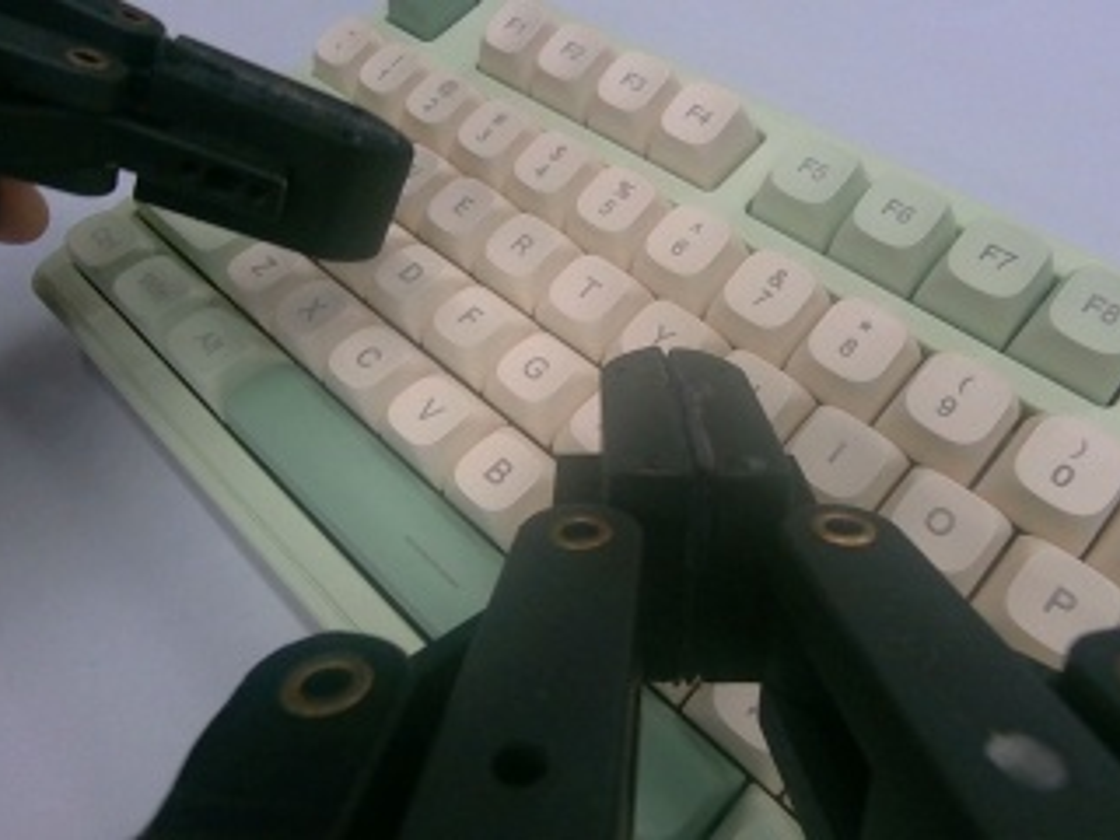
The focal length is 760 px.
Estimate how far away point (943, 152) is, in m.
0.20
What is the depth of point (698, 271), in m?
0.14
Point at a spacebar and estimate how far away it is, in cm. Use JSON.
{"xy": [383, 516], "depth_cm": 13.1}
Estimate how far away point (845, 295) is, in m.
0.14
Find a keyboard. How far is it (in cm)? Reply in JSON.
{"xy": [1100, 446], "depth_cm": 11.5}
